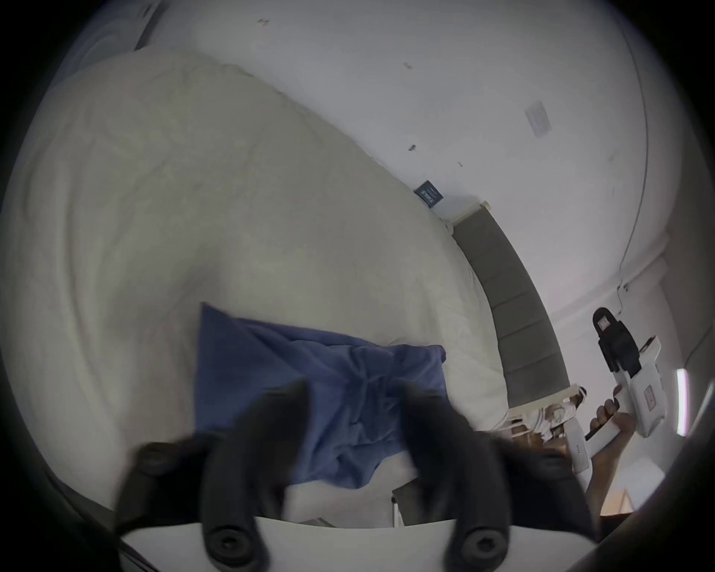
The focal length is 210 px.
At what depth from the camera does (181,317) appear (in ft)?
0.494

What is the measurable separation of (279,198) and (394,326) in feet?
0.979

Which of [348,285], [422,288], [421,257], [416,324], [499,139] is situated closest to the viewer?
[348,285]

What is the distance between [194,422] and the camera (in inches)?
4.56

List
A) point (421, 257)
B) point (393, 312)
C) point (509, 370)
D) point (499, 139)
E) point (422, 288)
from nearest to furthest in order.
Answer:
point (393, 312) < point (422, 288) < point (421, 257) < point (509, 370) < point (499, 139)

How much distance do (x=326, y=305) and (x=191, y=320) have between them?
0.173 m

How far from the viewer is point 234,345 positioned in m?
0.159

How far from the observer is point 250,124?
0.340 meters

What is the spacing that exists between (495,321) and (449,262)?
1.265 feet

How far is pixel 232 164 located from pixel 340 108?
2.633 ft

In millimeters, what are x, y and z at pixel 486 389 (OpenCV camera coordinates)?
(440, 349, 586)

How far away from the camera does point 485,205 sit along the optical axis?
1.158 meters

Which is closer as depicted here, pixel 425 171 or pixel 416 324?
pixel 416 324

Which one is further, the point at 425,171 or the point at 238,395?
the point at 425,171

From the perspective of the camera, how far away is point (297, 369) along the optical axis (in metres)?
0.202

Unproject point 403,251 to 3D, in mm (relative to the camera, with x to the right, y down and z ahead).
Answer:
(124, -96, 558)

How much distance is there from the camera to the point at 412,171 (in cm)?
105.7

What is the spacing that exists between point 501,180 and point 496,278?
0.703 metres

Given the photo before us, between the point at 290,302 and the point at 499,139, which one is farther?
the point at 499,139

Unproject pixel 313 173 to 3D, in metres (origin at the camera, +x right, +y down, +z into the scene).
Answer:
(-0.097, -0.250, 0.418)

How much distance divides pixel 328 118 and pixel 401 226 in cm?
67.0

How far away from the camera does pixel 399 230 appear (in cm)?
60.5

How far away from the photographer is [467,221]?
3.961ft
